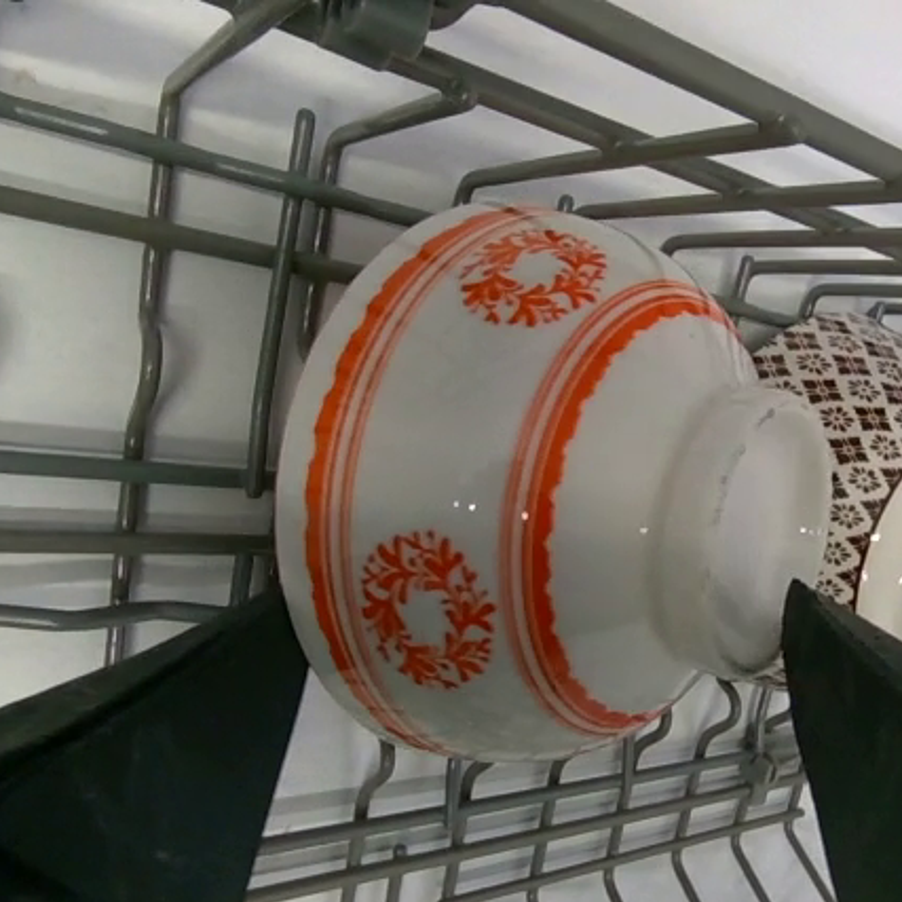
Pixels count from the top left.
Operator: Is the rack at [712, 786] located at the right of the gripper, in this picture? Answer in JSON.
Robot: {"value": true}
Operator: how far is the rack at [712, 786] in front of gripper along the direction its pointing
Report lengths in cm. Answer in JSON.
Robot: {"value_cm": 2.5}
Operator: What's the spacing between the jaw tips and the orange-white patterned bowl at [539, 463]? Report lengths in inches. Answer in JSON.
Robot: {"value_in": 1.6}
